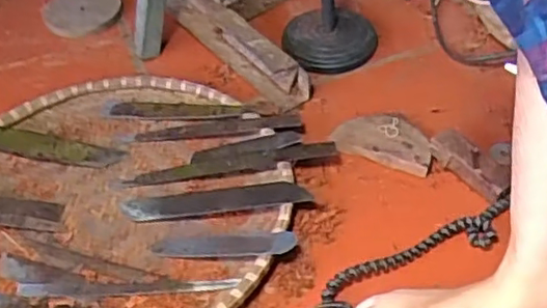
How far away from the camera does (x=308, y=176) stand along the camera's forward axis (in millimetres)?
628

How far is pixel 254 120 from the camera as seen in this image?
0.657m

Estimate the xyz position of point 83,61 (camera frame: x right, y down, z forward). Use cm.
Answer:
(-23.0, -11.2, 79.1)

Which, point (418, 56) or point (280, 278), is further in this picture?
point (418, 56)

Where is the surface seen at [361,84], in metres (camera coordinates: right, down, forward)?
(0.095, -0.075, 0.698)

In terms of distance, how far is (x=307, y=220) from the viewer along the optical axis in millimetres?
585

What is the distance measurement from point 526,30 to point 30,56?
644 millimetres

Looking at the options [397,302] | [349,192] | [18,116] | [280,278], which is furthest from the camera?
[18,116]

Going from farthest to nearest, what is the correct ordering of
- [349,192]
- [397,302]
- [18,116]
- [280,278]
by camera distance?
[18,116], [349,192], [280,278], [397,302]

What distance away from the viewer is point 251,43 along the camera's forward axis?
710mm

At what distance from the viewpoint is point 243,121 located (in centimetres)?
66.3

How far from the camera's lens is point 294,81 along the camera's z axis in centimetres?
69.8

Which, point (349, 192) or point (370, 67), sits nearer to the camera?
point (349, 192)

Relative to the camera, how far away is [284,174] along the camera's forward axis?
0.600 metres

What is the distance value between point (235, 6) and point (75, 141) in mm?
244

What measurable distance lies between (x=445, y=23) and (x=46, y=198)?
49.3 centimetres

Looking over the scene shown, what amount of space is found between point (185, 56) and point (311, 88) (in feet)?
0.551

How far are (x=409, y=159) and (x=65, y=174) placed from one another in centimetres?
33.5

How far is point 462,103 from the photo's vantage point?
2.229 ft

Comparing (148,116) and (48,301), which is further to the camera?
(148,116)

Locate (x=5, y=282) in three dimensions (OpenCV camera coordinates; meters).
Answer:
(-0.227, 0.109, 0.562)

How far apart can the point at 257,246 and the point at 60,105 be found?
0.980 feet

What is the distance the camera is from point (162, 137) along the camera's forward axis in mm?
675
